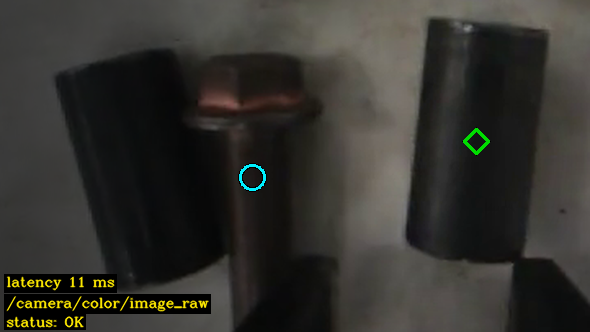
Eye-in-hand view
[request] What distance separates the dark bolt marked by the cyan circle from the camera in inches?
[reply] around 5 in
